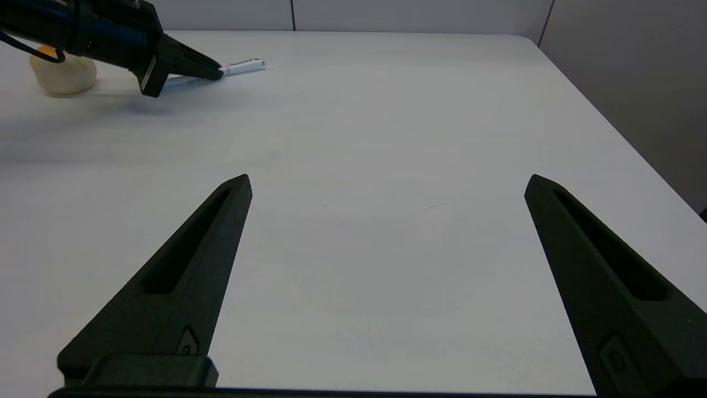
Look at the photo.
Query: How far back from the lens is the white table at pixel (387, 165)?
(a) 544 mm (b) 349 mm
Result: (b) 349 mm
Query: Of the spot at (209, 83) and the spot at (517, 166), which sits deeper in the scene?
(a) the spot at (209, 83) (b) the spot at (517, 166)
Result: (a) the spot at (209, 83)
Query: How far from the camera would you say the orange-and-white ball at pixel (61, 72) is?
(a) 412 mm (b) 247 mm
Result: (a) 412 mm
